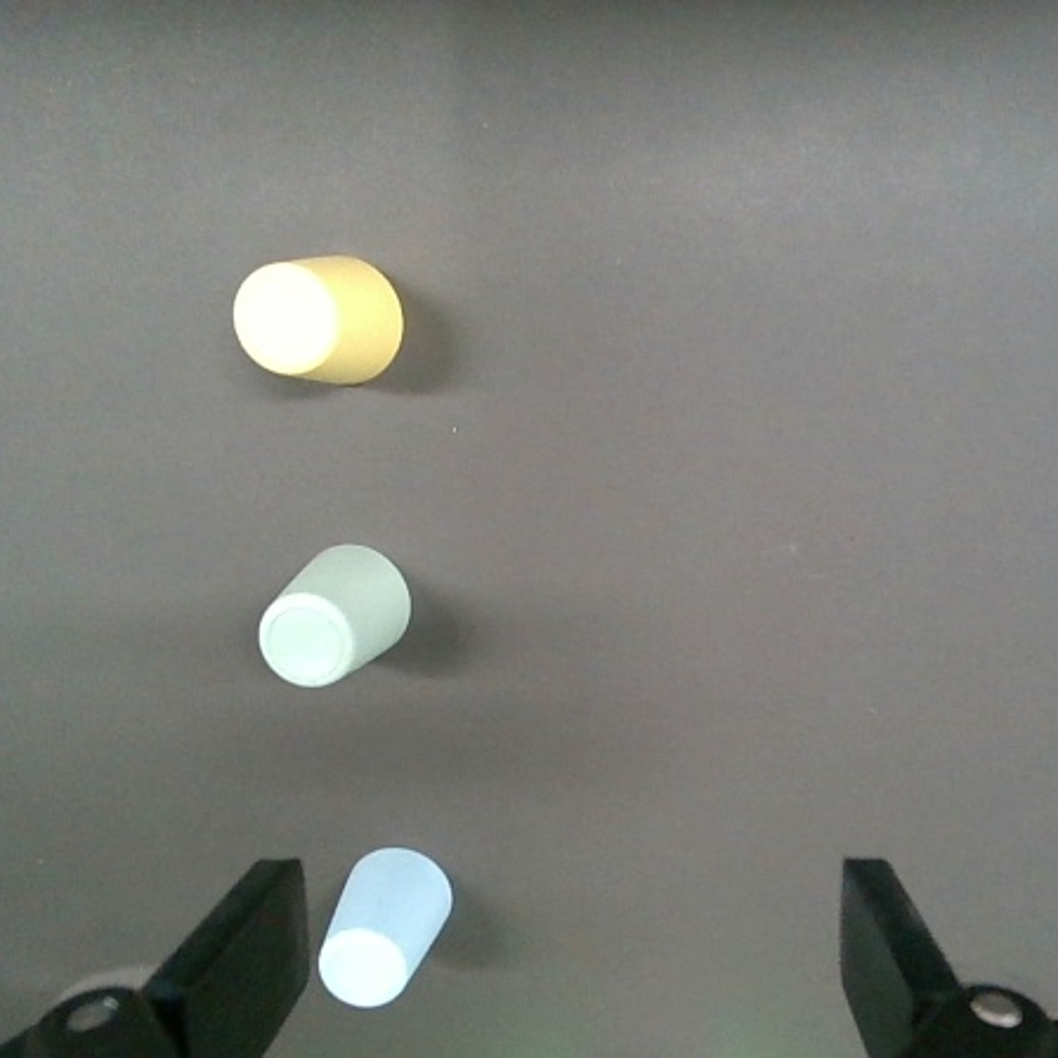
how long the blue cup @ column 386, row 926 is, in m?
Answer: 0.108
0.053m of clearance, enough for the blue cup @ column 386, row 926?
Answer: No
